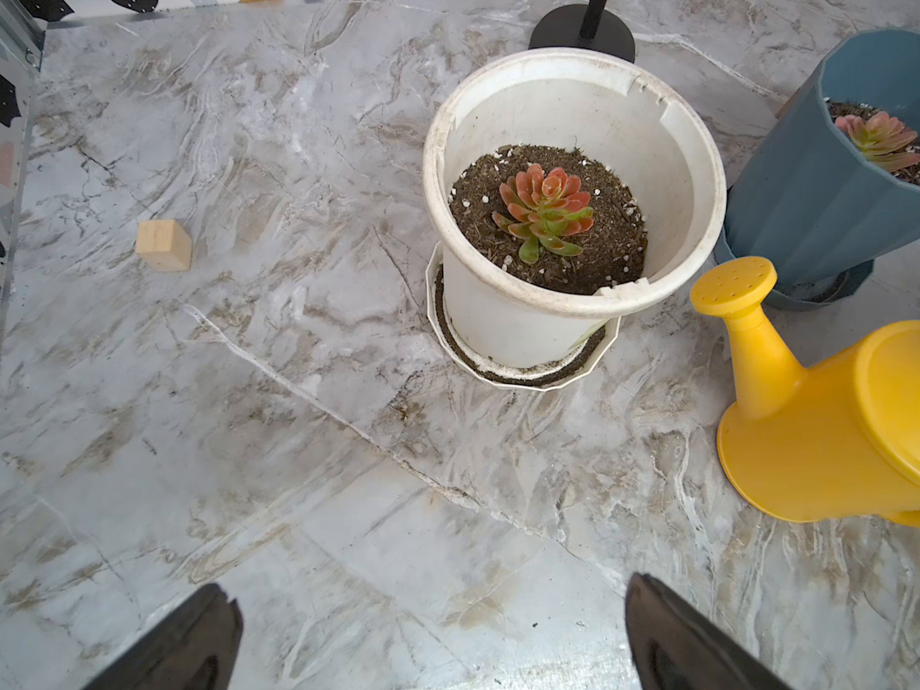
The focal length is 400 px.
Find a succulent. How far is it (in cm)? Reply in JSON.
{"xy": [544, 200], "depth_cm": 24.6}
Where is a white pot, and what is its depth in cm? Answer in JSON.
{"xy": [567, 98], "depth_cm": 25.3}
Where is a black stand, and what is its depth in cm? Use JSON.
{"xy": [576, 26], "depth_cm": 41.1}
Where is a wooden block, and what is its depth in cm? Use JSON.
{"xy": [161, 237], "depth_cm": 33.3}
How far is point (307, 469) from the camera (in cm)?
31.1
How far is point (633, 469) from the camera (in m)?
0.31
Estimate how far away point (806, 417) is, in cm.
24.1
